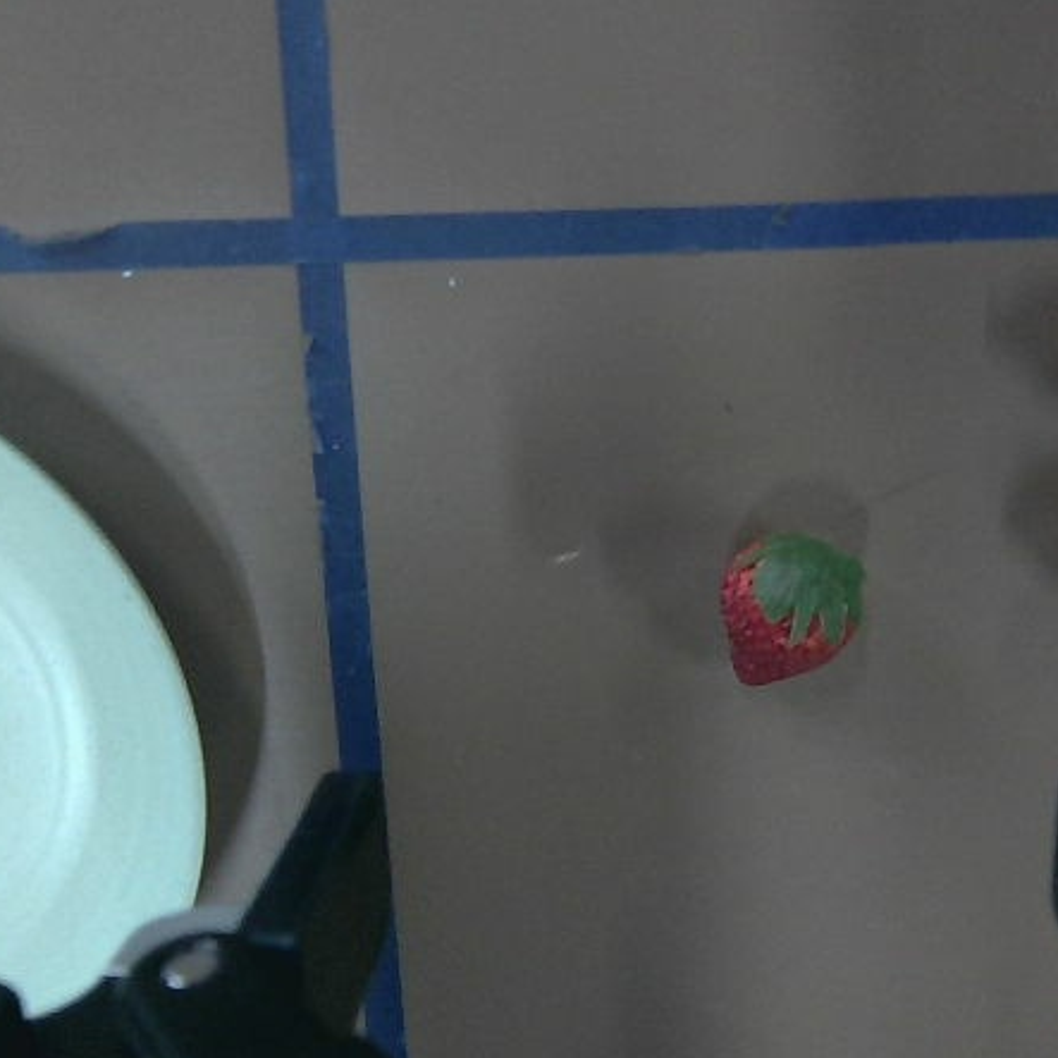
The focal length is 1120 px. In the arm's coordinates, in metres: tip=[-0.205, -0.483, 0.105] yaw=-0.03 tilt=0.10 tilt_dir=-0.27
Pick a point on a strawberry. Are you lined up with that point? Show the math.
Strawberry: pixel (791, 595)
Going straight down, the gripper lands at: (650, 589)
Offset right in the image ≈ 0.028 m
Offset up in the image ≈ 0.006 m
Image right, in the arm's axes = (cos(yaw), sin(yaw)) = (cos(-0.03), sin(-0.03)) = (1.000, -0.030)
Image up, in the arm's axes = (-sin(yaw), cos(yaw)) = (0.030, 1.000)
Move = offset right × image right + offset up × image up = 0.028 × (1.000, -0.030) + 0.006 × (0.030, 1.000) = (0.028, 0.005) m
New position = tip + move = (-0.205, -0.483) + (0.028, 0.005) = (-0.177, -0.478) m
Distance to move = √(0.028² + 0.005²) = 0.028 m
Lined up (within 0.02 m)? 0.028 ≥ 0.02, so no
